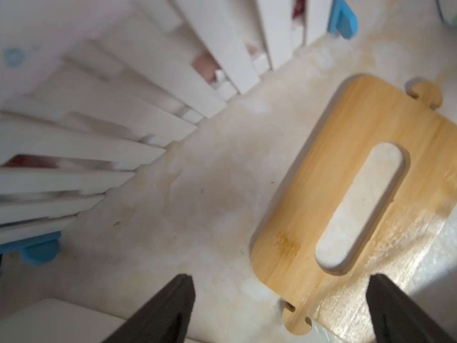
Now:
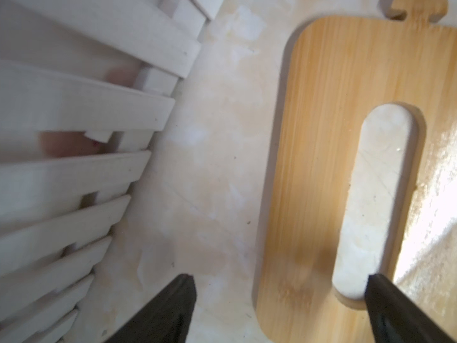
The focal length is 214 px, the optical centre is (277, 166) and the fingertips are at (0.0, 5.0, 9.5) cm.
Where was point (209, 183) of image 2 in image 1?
[256, 143]
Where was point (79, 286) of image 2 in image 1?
[120, 175]
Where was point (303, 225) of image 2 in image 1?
[311, 199]
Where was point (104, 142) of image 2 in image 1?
[218, 78]
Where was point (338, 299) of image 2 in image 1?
[316, 260]
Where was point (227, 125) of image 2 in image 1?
[286, 112]
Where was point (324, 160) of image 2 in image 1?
[341, 160]
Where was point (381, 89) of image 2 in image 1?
[391, 132]
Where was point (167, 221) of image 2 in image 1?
[213, 157]
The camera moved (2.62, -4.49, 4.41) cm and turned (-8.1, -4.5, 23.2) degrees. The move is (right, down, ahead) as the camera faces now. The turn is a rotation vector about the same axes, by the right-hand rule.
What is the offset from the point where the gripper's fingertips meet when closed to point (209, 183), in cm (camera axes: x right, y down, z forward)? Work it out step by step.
Match in image 1: (256, 143)
Lens distortion: small
Without the rotation = (256, 143) rotated by (8.1, 4.5, -23.2) degrees = (259, 120)
Disparity in y = 120 - 183 = -63 px
Pixels from centre = 120 - 166 = -46 px
Depth = (focal length * move down - pixels from centre * move ahead) / disparity = (214 * (-4.49) - (-46) * 4.41) / (-63) = (-960.86 - (-202.86)) / (-63) = -758 / (-63) = 12.0 cm
Right of the camera = (x - centre x) * depth / focal length = (209 - 277) * 12.0 / 214 = -3.8 cm
Down from the camera = (y - centre y) * depth / focal length = (183 - 166) * 12.0 / 214 = 1.0 cm
Offset = (right, down, depth) - fingertips = (-3.8, 1.0, 12.0) - (0.0, 5.0, 9.5) = (-3.8, -4.0, 2.5) cm
Between the fingers? no
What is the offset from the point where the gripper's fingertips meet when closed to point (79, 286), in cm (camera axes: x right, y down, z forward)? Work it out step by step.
Match in image 1: (120, 175)
Lens distortion: small
Without the rotation = (120, 175) rotated by (8.1, 4.5, -23.2) degrees = (155, 200)
Disparity in y = 200 - 286 = -86 px
Pixels from centre = 200 - 166 = 34 px
Depth = (focal length * move down - pixels from centre * move ahead) / disparity = (214 * (-4.49) - 34 * 4.41) / (-86) = (-960.86 - 149.94) / (-86) = -1110.8 / (-86) = 12.9 cm
Right of the camera ~ -12.1 cm
Down from the camera ~ 6.8 cm
Offset = (right, down, depth) - fingertips = (-12.1, 6.8, 12.9) - (0.0, 5.0, 9.5) = (-12.1, 1.8, 3.4) cm
Between the fingers? no
